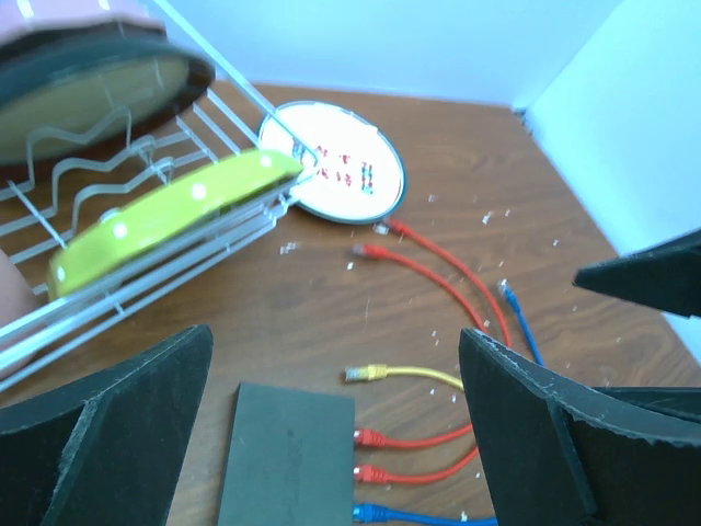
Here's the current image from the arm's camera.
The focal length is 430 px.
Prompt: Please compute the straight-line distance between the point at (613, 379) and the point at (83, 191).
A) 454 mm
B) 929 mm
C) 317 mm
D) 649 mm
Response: D

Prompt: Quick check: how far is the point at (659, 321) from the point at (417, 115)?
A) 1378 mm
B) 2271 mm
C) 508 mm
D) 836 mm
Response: C

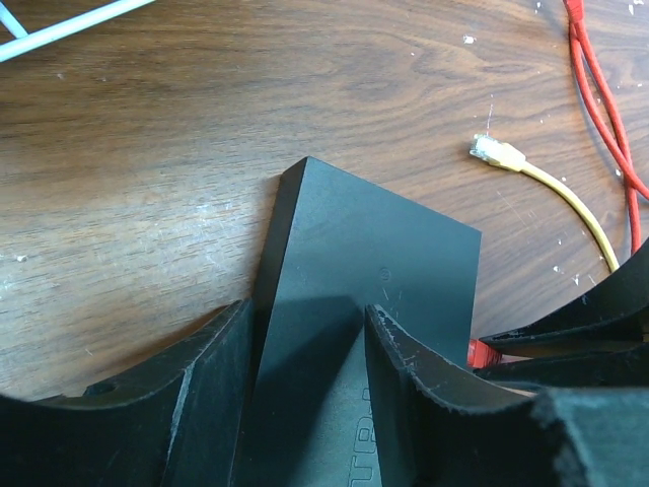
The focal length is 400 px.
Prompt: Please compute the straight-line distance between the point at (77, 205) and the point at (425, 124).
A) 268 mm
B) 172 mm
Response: B

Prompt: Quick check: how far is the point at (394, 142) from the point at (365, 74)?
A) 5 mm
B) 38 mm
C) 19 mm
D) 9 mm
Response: B

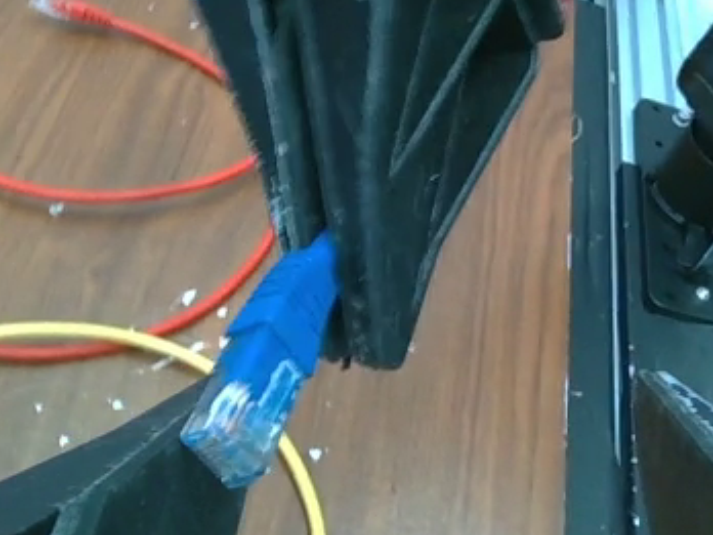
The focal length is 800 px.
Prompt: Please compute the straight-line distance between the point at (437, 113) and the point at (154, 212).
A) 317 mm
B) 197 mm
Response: A

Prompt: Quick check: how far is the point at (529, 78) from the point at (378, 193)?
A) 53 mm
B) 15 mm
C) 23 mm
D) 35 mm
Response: A

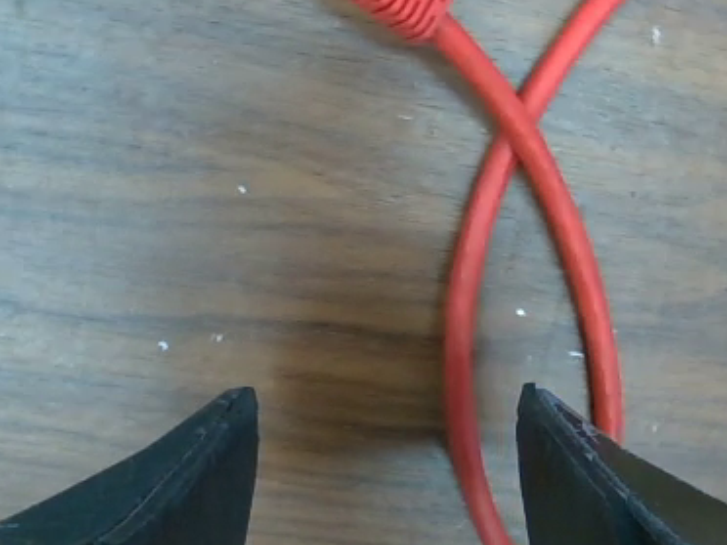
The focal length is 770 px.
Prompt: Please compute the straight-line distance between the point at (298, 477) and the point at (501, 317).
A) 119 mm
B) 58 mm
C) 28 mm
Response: B

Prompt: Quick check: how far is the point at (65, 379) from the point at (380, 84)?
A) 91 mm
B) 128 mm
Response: A

